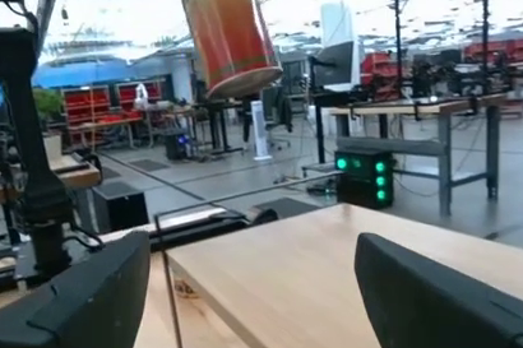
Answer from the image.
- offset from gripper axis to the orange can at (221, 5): 0.5 cm left, 7.8 cm up
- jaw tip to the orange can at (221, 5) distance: 28.1 cm
